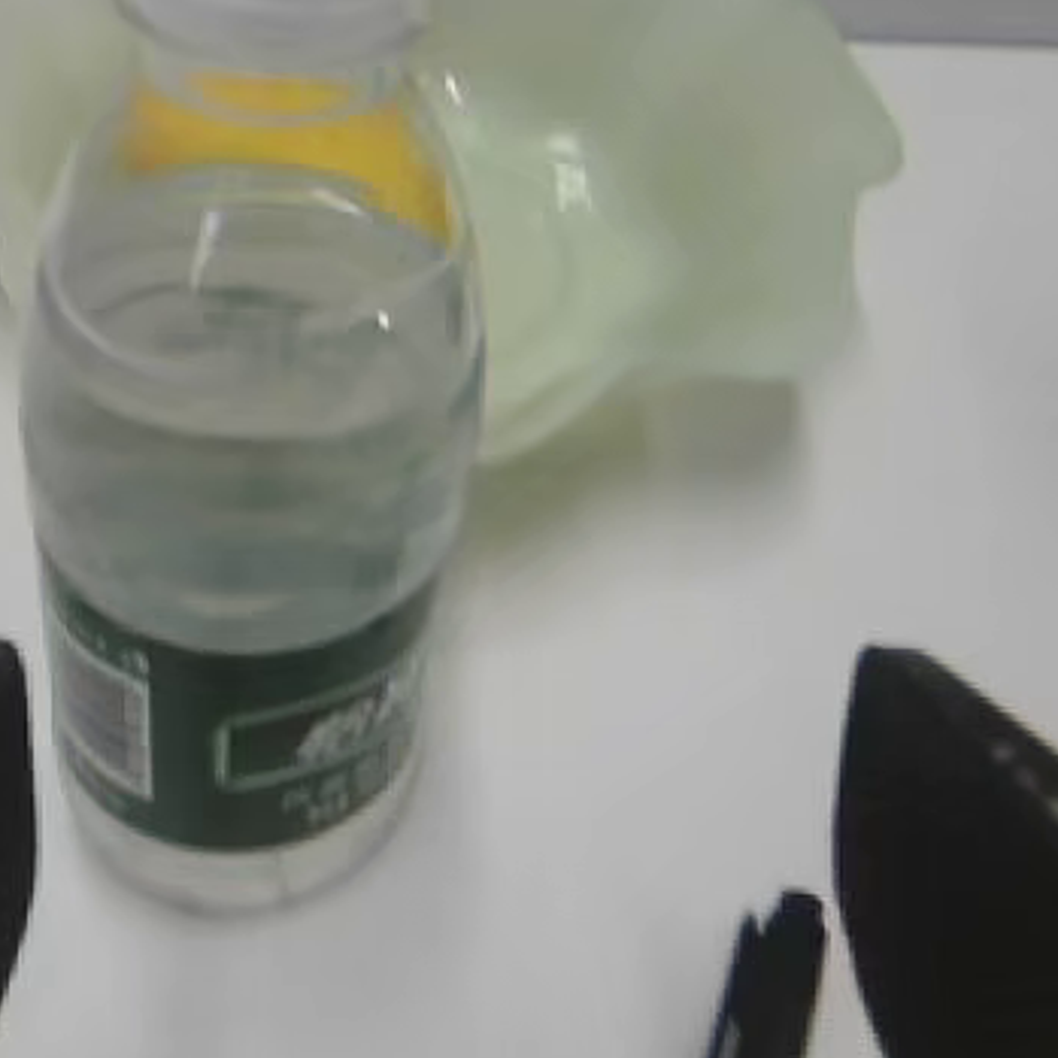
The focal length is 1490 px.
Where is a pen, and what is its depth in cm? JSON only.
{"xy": [756, 1050], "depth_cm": 22.3}
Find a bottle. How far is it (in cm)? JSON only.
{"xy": [253, 377], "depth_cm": 16.9}
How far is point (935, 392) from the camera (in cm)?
34.0
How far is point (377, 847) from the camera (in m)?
0.249
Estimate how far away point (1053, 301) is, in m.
0.366
